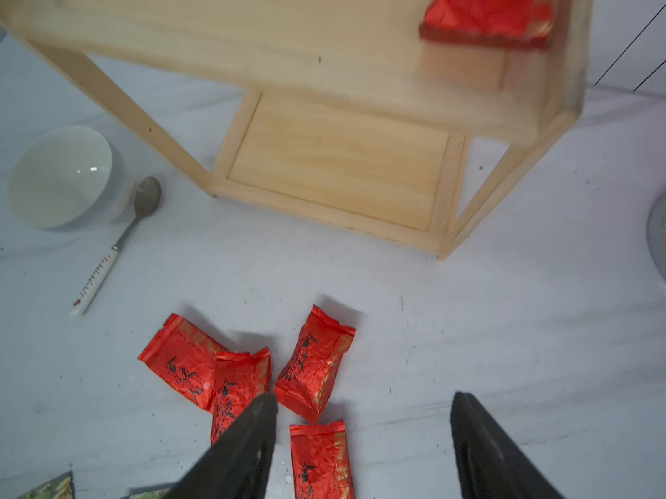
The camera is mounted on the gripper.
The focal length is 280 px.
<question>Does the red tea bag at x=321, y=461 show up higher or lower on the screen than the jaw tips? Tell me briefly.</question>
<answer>The red tea bag at x=321, y=461 is lower in the photo.</answer>
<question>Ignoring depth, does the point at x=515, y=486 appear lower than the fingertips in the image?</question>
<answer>Yes.</answer>
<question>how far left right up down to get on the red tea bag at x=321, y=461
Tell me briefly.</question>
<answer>Just 4.3 cm to the left and 20.0 cm down.</answer>
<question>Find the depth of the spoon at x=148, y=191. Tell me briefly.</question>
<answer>About 37.0 cm.</answer>
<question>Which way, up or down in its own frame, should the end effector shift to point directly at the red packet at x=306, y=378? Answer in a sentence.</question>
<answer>For pointing at the red packet at x=306, y=378, the required vertical shift in the gripper frame is down.</answer>
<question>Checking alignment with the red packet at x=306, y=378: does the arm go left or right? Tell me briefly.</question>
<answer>Left, I think.</answer>
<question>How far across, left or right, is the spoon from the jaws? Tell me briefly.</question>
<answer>Roughly 29.0 cm to the left for the spoon.</answer>
